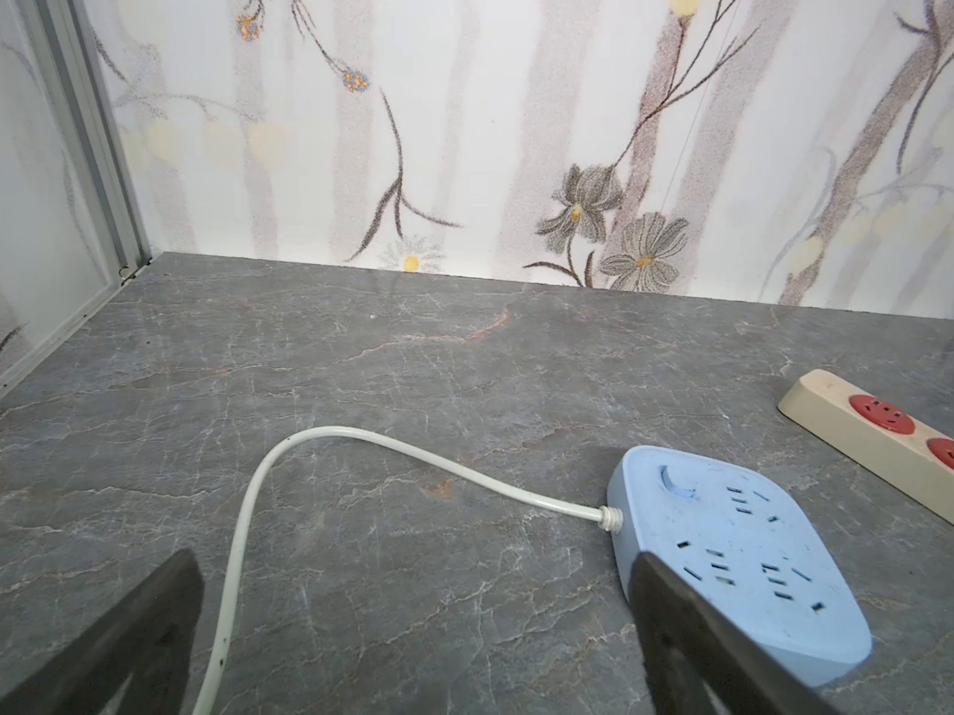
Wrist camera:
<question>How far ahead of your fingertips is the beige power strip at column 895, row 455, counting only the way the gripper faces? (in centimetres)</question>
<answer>Roughly 14.9 cm</answer>
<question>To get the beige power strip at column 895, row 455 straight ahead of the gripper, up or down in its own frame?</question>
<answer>Down</answer>
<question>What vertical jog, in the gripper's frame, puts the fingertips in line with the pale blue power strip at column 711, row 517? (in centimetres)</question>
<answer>7.8 cm down</answer>
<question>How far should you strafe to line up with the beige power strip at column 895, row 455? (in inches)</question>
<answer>12.5 in right</answer>
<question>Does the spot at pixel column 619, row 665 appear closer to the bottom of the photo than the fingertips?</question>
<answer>Yes</answer>
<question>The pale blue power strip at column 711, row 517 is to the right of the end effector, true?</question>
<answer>Yes</answer>
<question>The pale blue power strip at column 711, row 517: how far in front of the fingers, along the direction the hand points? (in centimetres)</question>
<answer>Roughly 8.4 cm</answer>
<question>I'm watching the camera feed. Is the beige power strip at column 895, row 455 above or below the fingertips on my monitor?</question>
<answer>Above</answer>
